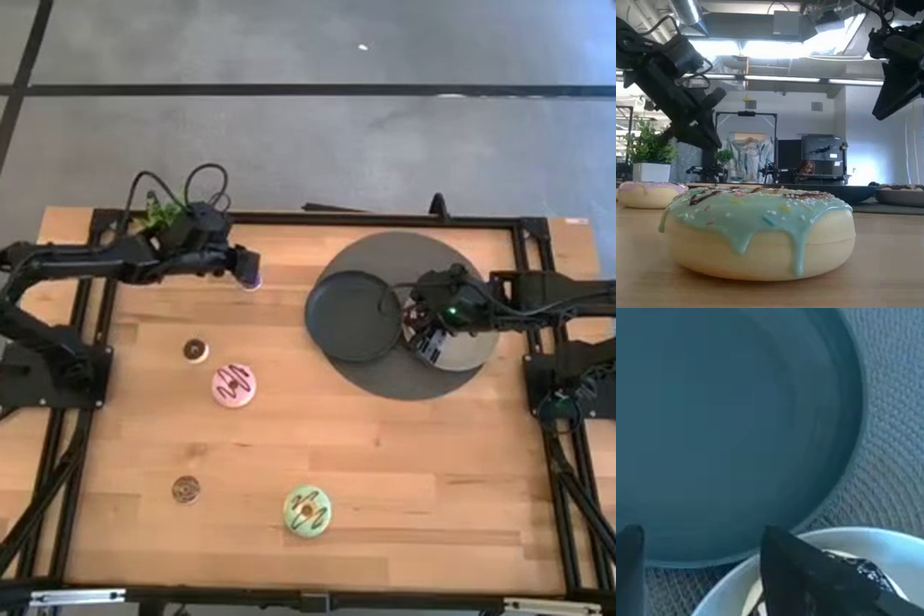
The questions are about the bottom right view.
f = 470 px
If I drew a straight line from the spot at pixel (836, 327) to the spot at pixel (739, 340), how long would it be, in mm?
54
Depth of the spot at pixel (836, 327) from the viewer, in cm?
27.9
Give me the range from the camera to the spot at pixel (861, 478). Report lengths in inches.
11.1
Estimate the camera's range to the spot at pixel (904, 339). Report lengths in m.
0.318
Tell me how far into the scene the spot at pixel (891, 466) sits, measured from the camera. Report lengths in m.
0.288
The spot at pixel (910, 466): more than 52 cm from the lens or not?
Nope
